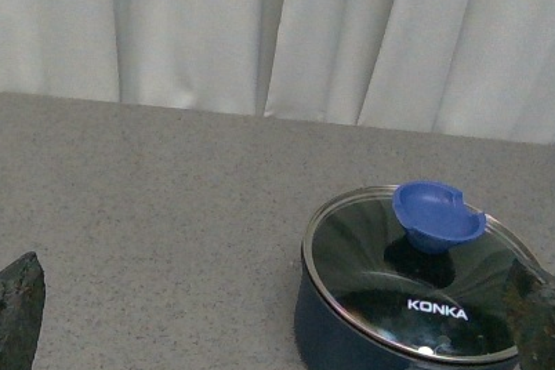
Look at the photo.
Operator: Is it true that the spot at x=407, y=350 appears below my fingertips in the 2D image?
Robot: yes
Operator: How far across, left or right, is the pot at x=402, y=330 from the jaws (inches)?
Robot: right 4in
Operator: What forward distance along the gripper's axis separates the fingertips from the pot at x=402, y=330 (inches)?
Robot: 6in
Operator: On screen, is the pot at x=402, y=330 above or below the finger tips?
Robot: below
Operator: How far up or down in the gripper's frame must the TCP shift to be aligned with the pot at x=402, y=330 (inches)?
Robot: down 7in
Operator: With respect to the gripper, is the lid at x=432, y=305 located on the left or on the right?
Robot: right
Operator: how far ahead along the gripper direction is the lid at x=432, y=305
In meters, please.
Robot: 0.18m
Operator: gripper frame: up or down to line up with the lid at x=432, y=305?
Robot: down
